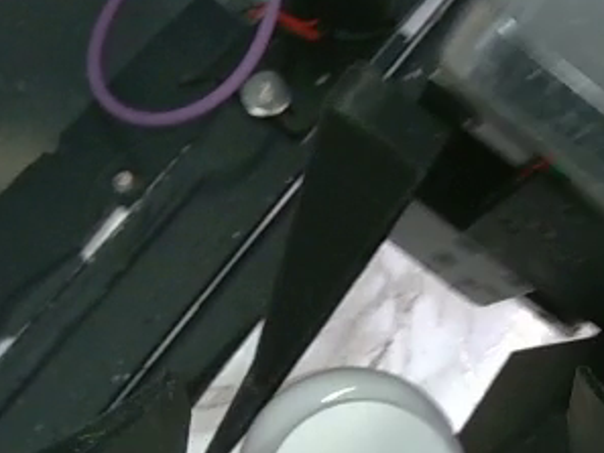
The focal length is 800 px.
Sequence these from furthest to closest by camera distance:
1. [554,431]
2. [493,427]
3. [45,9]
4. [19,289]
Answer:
1. [45,9]
2. [19,289]
3. [493,427]
4. [554,431]

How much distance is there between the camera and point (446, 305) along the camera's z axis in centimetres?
47.0

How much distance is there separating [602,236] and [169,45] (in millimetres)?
420

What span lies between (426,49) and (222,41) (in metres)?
0.13

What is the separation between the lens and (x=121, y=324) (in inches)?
17.98

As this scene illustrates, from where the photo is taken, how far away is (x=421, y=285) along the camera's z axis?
0.47 metres

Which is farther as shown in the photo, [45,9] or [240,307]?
[45,9]

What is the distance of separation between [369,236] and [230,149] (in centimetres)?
35.0

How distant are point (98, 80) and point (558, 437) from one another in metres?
0.39

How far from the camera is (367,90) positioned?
137mm

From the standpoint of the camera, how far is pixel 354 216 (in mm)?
155

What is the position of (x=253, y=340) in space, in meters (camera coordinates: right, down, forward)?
(-0.027, 0.065, 0.455)

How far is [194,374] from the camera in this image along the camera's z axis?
450 mm

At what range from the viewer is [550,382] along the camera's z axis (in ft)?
0.59

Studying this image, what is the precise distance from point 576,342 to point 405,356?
276 millimetres

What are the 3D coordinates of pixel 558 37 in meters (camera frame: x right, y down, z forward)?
(0.027, -0.020, 0.085)

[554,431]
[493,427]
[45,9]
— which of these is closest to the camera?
[554,431]

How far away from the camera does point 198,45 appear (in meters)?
0.52

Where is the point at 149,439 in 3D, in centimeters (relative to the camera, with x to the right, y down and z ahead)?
(-2.4, 3.5, 13.0)

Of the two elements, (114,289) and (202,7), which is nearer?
(114,289)

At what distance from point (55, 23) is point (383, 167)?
1.412ft

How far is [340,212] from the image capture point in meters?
0.16

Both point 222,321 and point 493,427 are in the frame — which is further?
point 222,321
